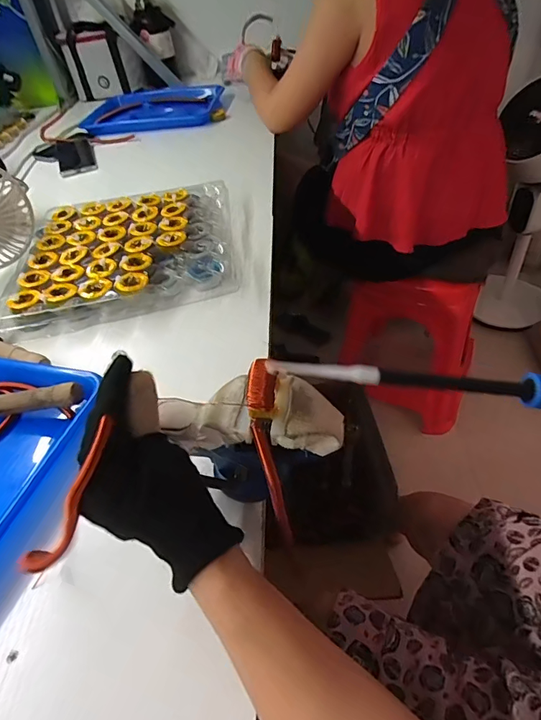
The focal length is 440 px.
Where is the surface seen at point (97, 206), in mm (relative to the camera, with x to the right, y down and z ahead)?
(-276, -244, 696)

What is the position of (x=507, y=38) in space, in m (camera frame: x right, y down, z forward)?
(0.439, -0.596, 0.816)

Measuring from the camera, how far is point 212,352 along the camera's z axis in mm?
559

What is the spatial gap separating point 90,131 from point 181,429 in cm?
99.1

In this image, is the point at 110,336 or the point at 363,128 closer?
the point at 110,336

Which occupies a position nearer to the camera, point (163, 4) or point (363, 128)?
point (363, 128)

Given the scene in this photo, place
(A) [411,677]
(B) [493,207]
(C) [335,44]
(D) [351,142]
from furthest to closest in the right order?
1. (B) [493,207]
2. (D) [351,142]
3. (C) [335,44]
4. (A) [411,677]

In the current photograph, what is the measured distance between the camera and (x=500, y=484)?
1199mm

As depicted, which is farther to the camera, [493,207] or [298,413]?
[493,207]

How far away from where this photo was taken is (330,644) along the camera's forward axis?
0.867 feet

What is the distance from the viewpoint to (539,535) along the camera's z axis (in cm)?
54.4

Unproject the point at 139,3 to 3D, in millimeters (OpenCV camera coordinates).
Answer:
(-348, -948, 1165)

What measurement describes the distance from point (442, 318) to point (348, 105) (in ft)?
1.65

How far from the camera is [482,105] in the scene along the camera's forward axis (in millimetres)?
854

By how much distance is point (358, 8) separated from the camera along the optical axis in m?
0.75

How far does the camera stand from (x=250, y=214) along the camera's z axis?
707 mm

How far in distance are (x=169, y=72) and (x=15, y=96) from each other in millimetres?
438

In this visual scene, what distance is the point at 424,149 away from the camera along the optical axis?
85.6 centimetres

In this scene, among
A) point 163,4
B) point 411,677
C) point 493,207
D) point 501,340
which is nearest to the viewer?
point 411,677

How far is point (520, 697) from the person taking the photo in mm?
385

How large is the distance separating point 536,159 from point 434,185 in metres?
0.50

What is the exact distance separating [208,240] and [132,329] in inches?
6.67

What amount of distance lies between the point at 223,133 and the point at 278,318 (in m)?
0.68
